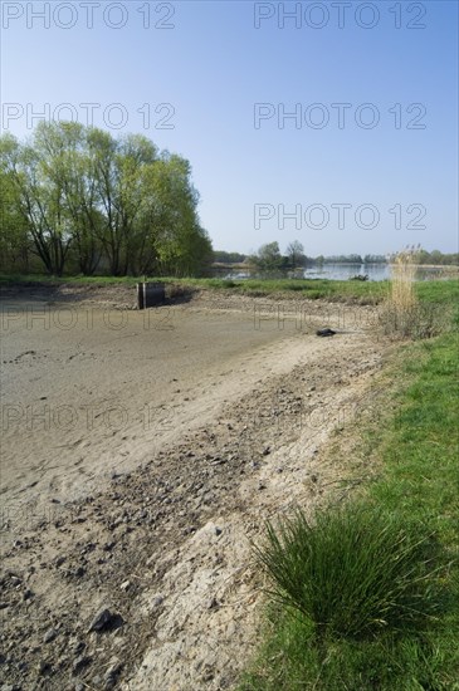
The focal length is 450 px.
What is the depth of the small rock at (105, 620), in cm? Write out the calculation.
Edge pixels: (88, 627), (122, 619)
Real size: about 20.9 cm
Size in the image = sqrt((122 - 88)^2 + (627 - 619)^2) = 35 px
Depth = focal length * real size / size in the image = 450 * 20.9 / 35 = 268.7 cm
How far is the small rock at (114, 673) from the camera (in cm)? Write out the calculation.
Edge pixels: (119, 659), (105, 688)
Real size: about 16.8 cm
Size in the image = sqrt((119 - 105)^2 + (688 - 659)^2) = 32 px
Depth = focal length * real size / size in the image = 450 * 16.8 / 32 = 236.2 cm
